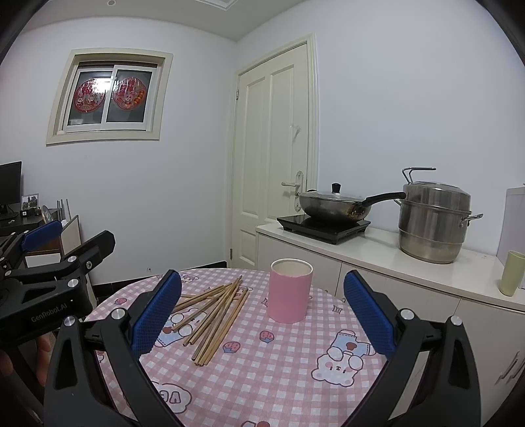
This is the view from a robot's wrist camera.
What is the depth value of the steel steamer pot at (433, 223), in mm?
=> Looks like 435 millimeters.
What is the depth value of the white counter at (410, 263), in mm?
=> Looks like 461 millimeters.
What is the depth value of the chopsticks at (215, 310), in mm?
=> Looks like 366 millimeters.
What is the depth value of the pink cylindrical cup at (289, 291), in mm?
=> Looks like 336 millimeters.
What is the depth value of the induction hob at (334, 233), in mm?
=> Looks like 625 millimeters.
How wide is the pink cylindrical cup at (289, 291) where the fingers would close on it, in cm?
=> Maybe 7.7 centimeters.
